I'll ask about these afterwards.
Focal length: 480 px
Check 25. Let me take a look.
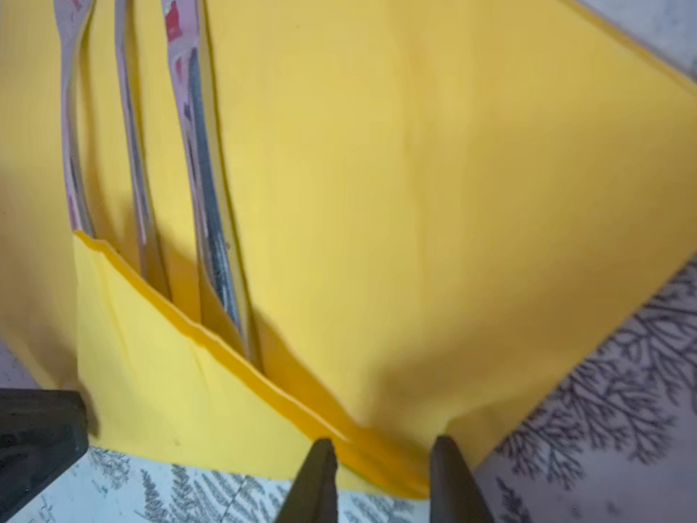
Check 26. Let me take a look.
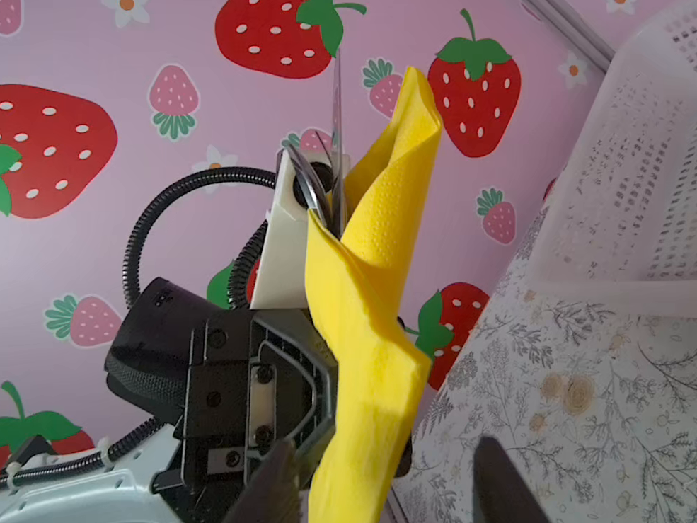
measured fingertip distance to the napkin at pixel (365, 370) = 1.2 inches.
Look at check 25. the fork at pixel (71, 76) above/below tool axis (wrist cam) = 2.1 inches up.
